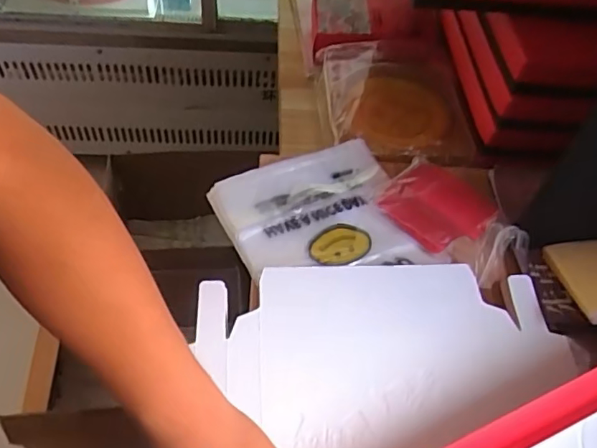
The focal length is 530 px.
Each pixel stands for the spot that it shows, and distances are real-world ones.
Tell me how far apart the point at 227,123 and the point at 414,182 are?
3.184 feet

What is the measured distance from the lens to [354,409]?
0.457m

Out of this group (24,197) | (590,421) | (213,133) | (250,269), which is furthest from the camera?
(213,133)

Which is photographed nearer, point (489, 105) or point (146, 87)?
point (489, 105)

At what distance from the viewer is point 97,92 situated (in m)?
1.387

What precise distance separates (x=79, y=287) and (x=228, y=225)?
296 mm

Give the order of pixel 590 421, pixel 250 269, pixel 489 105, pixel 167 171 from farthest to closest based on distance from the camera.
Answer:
1. pixel 167 171
2. pixel 489 105
3. pixel 250 269
4. pixel 590 421

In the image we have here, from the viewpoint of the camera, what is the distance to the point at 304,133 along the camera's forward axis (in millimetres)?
806

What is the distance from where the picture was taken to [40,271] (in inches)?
10.95

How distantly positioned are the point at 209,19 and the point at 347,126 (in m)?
0.699

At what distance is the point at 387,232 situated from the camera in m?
0.587

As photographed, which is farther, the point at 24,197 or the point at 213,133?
the point at 213,133

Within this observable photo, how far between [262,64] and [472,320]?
3.251 feet

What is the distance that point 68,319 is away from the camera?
0.299m

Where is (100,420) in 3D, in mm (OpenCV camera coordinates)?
(-327, 324, 882)

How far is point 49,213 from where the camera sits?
265mm

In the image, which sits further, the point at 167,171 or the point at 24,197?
the point at 167,171

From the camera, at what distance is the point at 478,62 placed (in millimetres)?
643

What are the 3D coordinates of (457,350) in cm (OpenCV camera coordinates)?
(14.7, 11.7, 49.5)

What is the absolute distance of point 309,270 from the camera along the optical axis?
1.739 feet

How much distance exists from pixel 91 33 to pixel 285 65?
630 millimetres

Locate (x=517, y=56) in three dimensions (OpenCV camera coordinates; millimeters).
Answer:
(241, -184, 588)

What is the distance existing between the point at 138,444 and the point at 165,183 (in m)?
0.601
